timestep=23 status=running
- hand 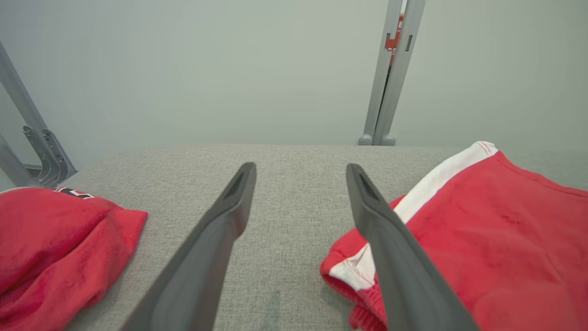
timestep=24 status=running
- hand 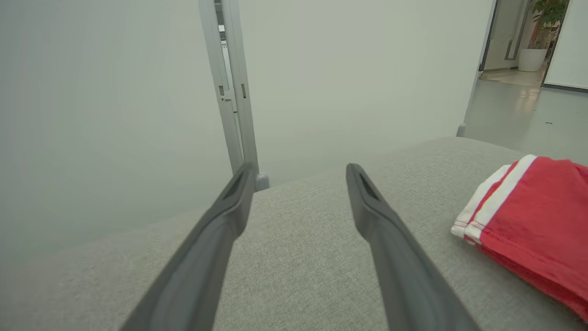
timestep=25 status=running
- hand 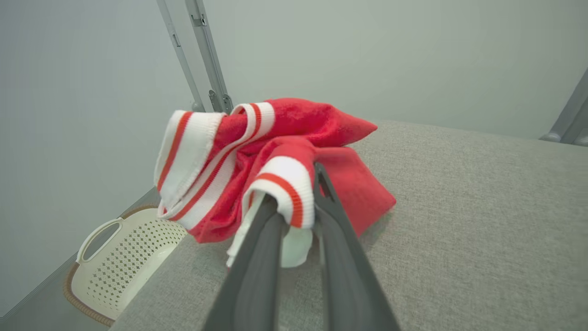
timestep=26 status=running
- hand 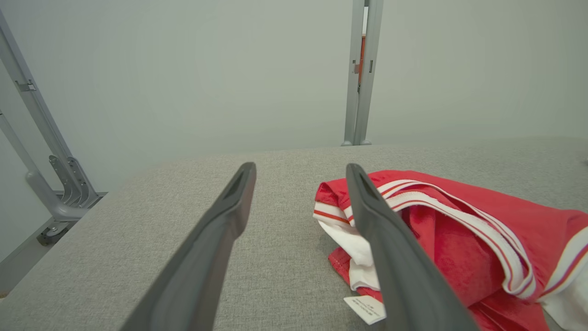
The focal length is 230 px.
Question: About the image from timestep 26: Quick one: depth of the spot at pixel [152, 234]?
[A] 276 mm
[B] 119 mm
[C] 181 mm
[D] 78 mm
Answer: A

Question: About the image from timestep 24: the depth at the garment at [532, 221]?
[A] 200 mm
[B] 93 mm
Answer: A

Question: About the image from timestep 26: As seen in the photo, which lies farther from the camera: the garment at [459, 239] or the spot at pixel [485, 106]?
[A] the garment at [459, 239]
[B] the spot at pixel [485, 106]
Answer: B

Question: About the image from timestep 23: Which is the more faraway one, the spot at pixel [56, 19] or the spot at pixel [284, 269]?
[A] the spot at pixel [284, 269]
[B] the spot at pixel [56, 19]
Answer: B

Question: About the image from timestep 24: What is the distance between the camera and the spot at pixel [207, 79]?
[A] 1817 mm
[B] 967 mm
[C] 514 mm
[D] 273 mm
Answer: C

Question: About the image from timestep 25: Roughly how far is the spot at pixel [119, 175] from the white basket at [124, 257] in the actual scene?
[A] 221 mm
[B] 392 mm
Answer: A

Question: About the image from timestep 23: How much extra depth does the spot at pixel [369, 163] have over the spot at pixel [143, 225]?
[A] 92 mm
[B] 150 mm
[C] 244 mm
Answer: A

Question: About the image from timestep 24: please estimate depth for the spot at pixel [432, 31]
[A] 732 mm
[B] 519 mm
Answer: A

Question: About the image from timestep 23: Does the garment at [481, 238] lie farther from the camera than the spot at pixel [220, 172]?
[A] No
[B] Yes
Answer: A

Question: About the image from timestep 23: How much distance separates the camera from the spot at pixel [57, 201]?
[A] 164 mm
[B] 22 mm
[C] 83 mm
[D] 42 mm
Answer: A

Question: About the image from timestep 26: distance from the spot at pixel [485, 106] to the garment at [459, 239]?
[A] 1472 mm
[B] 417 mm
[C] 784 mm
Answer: C

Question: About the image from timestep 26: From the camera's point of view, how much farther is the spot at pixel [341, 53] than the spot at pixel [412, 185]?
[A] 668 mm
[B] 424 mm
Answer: B

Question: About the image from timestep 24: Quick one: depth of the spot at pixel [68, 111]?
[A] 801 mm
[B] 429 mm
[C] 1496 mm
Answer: B

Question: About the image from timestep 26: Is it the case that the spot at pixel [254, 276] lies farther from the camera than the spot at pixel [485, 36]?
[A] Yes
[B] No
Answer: B

